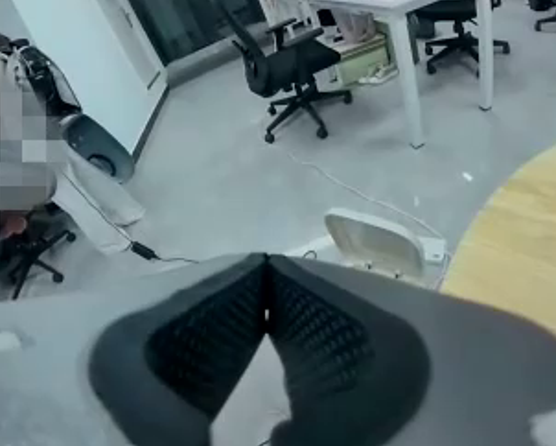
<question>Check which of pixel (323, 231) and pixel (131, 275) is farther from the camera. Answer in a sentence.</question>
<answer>Pixel (131, 275) is deeper.</answer>
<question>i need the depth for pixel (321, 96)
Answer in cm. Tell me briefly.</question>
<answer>Depth: 174 centimetres.</answer>
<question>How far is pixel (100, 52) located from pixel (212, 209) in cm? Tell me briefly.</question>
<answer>roughly 208 centimetres</answer>
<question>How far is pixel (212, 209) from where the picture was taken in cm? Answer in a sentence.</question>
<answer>It's 159 centimetres away.</answer>
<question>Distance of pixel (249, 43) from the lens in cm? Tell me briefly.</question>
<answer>Depth: 128 centimetres.</answer>
